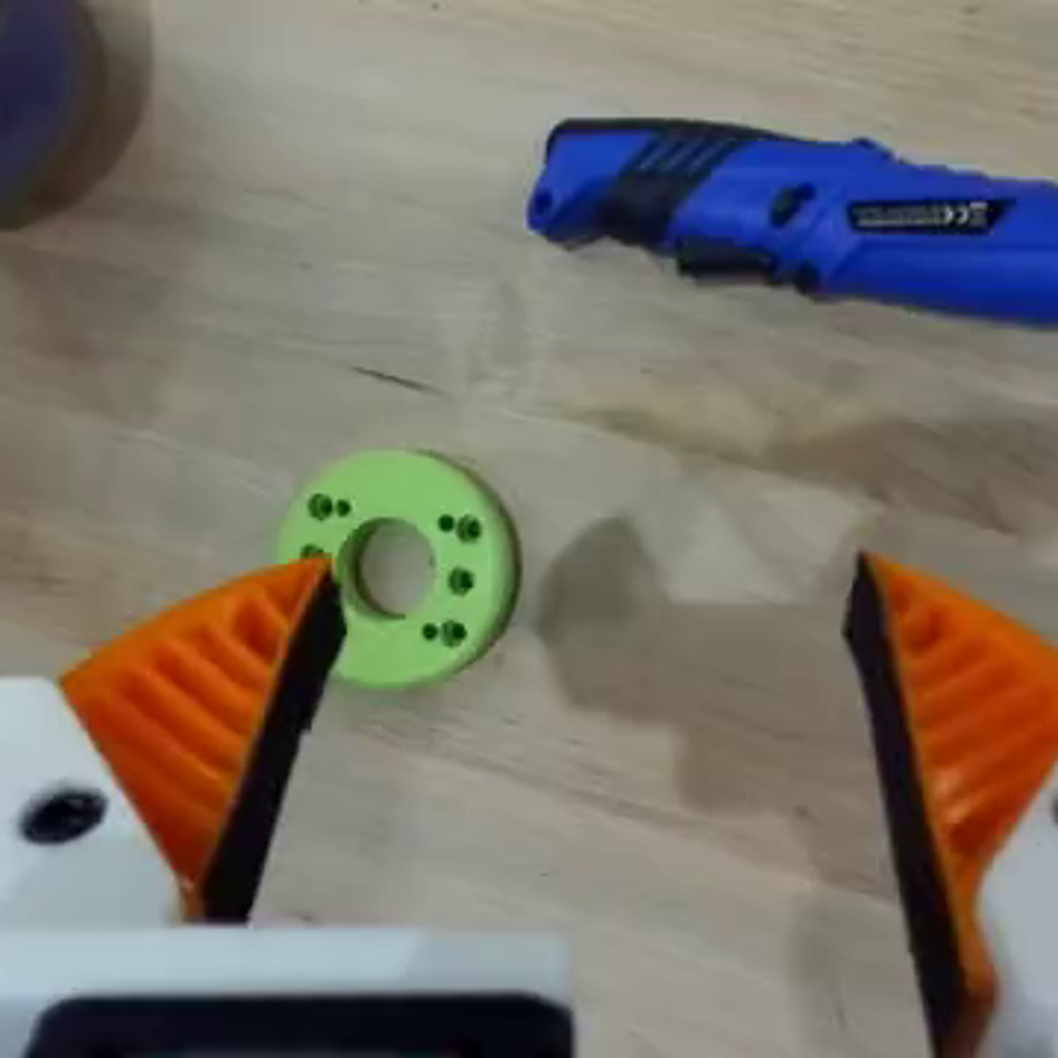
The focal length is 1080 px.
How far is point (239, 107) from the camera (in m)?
0.433
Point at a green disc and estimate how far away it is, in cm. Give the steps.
Pixel: (374, 489)
Edge pixels: (352, 456), (458, 669)
Size in the image = √((458 - 352)² + (669 - 456)²) = 238 px
Real size ≈ 8.8 cm
Depth = focal length · real size / size in the image = 1080 · 8.8 / 238 = 39.9 cm
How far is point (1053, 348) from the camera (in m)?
0.377
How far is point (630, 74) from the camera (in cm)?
40.6
